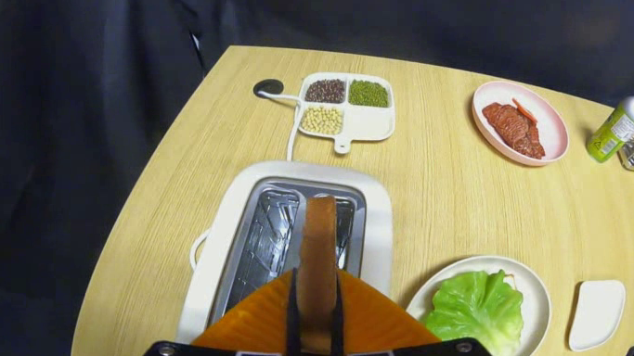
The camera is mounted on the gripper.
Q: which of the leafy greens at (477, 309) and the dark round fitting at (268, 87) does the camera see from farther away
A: The dark round fitting
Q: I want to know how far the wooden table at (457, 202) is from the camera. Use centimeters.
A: About 37.2 cm
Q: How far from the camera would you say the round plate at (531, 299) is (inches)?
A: About 9.9 in
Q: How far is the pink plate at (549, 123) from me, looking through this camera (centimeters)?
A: About 46.1 cm
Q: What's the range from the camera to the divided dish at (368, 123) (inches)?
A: About 17.5 in
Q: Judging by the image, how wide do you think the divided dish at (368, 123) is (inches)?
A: About 5.8 in
